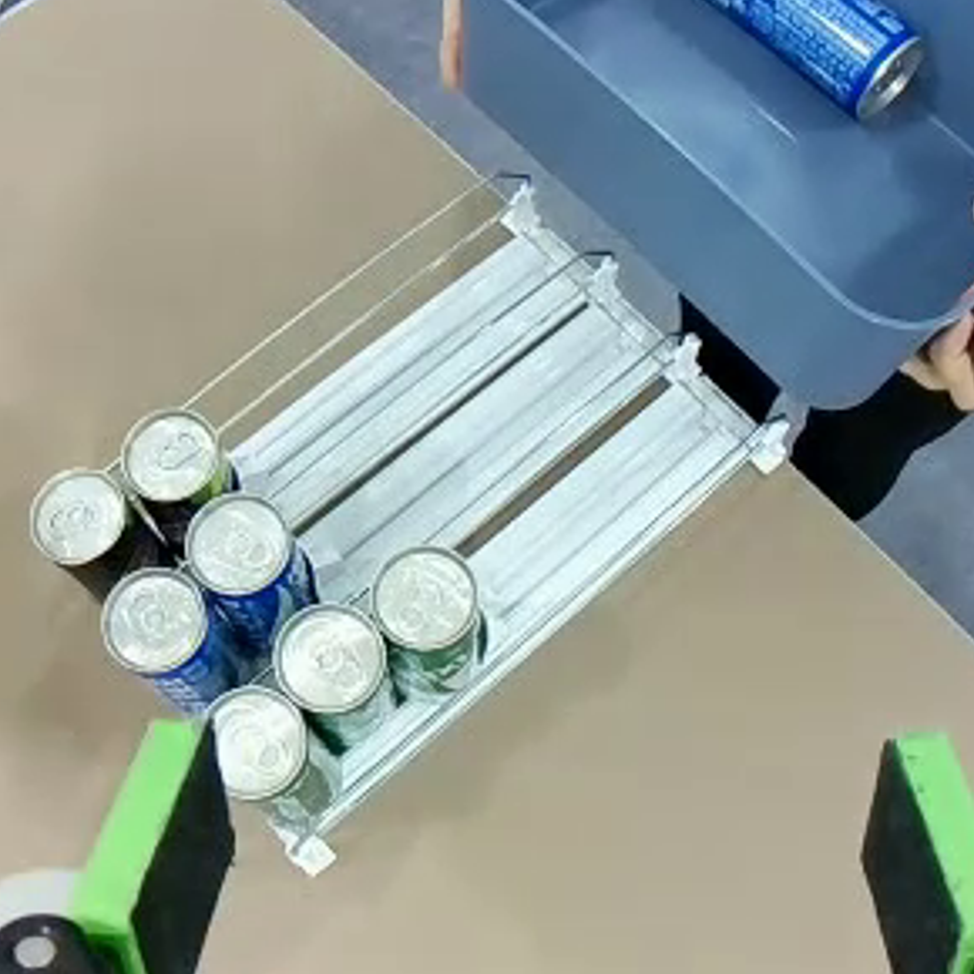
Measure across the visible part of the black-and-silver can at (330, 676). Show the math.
Real span ≈ 4.8 cm
Opposite edges: (298, 703), (378, 636)
Apparent span = √((378 − 298)² + (703 − 636)²) = 104 px
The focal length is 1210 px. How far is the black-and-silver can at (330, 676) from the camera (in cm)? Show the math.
Distance from the camera = focal length × real span ÷ apparent span = 1210 × 4.8 ÷ 104 = 55.8 cm
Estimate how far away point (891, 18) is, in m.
0.550
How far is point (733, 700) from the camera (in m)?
0.683
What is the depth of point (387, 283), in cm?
78.8
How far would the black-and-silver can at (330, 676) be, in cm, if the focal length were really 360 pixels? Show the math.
Distance from the camera = focal length × real span ÷ apparent span = 360 × 4.8 ÷ 104 = 16.6 cm
